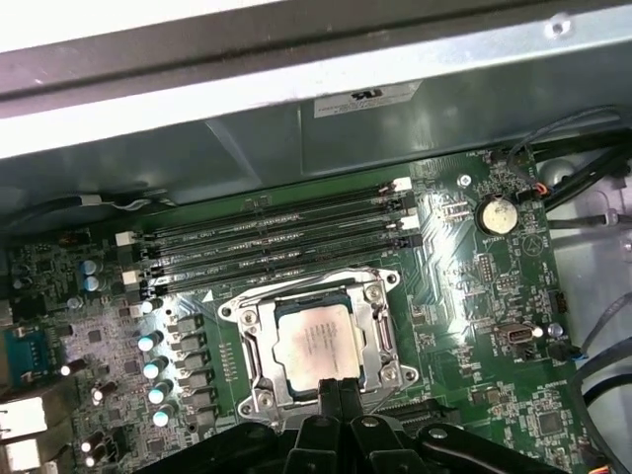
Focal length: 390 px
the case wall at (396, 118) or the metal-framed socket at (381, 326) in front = The case wall.
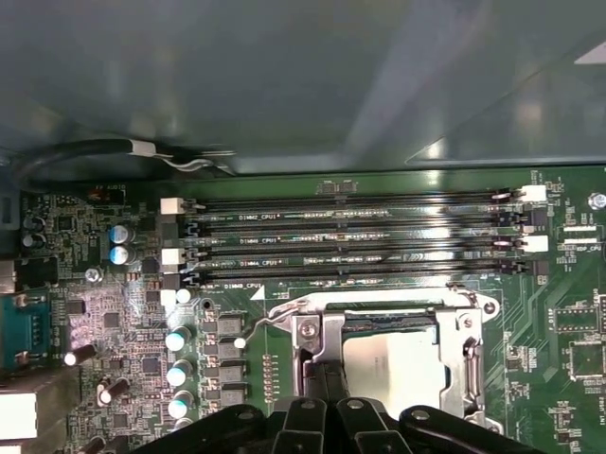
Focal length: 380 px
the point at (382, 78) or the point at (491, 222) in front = The point at (382, 78).
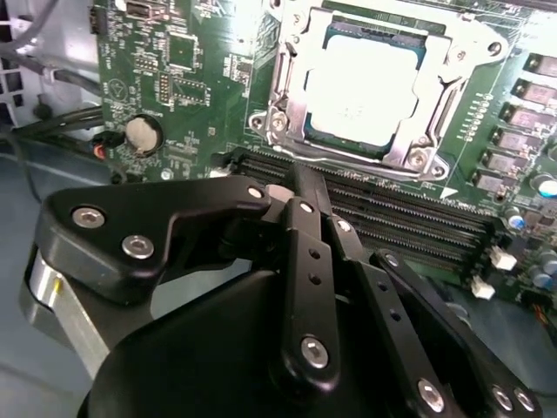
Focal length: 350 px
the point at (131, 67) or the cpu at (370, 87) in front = The cpu at (370, 87).
